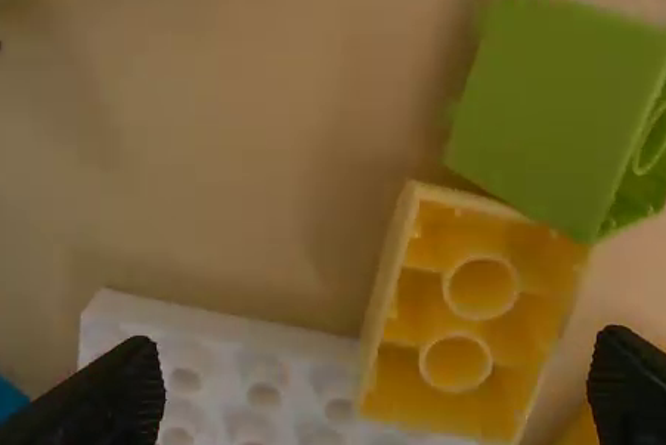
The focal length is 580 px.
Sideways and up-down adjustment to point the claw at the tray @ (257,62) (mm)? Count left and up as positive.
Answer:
(+23, +40)
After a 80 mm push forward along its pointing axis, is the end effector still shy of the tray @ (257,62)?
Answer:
No
